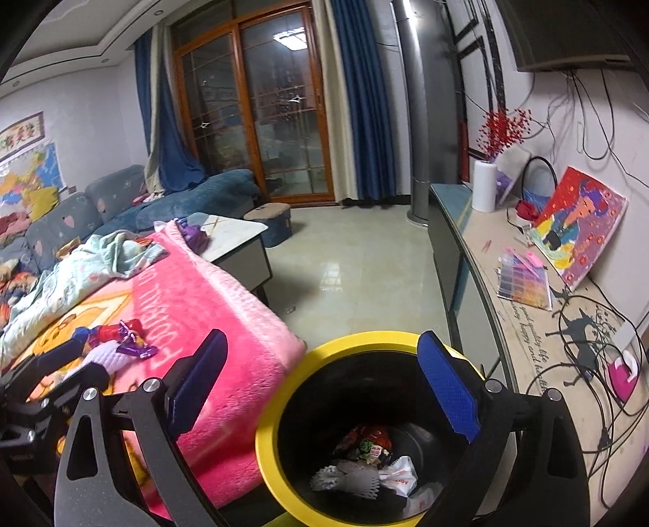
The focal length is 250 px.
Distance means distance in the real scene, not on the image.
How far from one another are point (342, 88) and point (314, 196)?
1.111 m

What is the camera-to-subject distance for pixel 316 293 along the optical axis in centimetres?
126.8

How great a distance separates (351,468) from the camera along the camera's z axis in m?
0.309

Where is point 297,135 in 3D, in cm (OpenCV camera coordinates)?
(-24.8, -130.7, 222.8)

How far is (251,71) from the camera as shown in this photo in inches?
74.38

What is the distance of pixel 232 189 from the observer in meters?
2.019

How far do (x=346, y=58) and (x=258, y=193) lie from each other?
1.587m

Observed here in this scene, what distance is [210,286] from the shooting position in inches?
15.80

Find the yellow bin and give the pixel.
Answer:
(283, 397)

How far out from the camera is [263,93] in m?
2.023

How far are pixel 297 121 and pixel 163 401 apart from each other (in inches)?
100.76

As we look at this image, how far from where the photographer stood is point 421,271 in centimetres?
129.9

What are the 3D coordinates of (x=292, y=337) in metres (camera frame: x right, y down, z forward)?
(-0.036, 0.085, 0.289)

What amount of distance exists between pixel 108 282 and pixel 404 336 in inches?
28.03

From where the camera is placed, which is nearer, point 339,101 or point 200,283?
point 200,283

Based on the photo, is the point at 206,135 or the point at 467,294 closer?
the point at 467,294

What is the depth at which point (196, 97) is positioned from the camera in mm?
2070

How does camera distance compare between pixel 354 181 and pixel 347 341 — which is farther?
pixel 354 181
